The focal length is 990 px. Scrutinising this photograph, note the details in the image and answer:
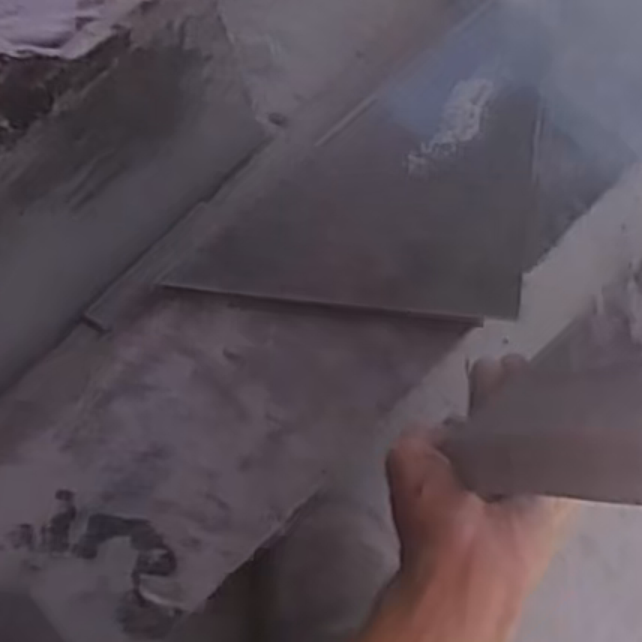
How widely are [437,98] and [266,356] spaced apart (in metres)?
0.183

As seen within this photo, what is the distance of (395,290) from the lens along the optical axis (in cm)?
56.2

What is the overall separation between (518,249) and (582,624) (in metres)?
0.294

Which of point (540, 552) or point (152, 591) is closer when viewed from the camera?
point (540, 552)

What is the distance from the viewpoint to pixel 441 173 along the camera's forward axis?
1.845ft

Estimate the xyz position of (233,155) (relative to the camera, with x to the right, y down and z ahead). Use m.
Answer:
(-0.056, -0.108, 0.642)

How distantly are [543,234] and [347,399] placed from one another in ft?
0.511

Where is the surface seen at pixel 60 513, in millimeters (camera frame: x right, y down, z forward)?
(-148, 110, 591)

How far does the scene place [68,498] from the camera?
1.943 feet

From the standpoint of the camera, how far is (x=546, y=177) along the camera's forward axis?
1.884 ft

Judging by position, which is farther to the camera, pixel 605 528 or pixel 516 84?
pixel 605 528

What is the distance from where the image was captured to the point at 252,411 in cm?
59.9

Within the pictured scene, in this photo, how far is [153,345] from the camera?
1.921 ft

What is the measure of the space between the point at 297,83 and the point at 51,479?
29.6 cm

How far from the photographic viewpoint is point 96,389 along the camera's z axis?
0.593 metres

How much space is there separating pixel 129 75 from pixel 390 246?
0.303 m

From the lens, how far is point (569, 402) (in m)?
0.459

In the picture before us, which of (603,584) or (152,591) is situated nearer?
(152,591)

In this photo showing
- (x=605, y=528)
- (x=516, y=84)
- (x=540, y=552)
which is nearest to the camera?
(x=540, y=552)

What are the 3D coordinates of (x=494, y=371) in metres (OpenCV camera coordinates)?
(0.103, 0.029, 0.580)

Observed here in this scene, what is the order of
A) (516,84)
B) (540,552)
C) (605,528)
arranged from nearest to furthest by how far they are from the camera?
(540,552) < (516,84) < (605,528)

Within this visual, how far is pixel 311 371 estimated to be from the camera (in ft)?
1.958

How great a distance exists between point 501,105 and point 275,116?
16.5 cm
